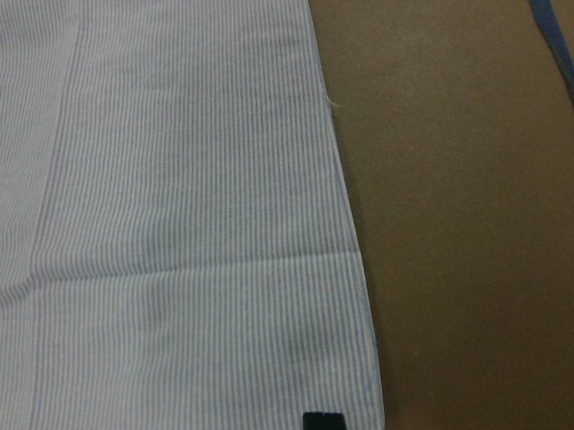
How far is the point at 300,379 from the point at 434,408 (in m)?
0.052

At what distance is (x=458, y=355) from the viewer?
0.533 feet

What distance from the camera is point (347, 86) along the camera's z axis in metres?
0.215

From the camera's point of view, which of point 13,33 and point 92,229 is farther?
point 13,33

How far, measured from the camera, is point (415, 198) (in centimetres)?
18.7

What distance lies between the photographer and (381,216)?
18.8cm

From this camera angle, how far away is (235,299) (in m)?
0.186

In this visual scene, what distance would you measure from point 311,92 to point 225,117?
48 mm

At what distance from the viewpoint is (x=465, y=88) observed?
0.659ft

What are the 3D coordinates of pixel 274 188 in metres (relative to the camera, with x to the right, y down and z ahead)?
(-0.006, -0.012, 0.202)

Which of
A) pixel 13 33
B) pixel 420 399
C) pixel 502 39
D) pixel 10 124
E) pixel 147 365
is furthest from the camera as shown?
pixel 13 33

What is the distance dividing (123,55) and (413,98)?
0.567 ft

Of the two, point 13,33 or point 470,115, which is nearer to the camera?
point 470,115

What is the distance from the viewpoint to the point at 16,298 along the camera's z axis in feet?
0.682

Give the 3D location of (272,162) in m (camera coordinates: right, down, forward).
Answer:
(-0.008, -0.026, 0.207)

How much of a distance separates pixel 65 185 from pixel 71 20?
12.3 centimetres

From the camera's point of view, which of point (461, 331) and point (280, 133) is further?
point (280, 133)

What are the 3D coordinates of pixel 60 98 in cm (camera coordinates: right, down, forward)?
(-13.7, -6.9, 24.9)

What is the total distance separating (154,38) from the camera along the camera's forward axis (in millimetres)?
251

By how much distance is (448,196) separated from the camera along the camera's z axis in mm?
184

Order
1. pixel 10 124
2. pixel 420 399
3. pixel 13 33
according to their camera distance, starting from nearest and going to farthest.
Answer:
pixel 420 399 < pixel 10 124 < pixel 13 33

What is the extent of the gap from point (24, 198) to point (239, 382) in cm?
15.7

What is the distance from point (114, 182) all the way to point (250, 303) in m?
0.103
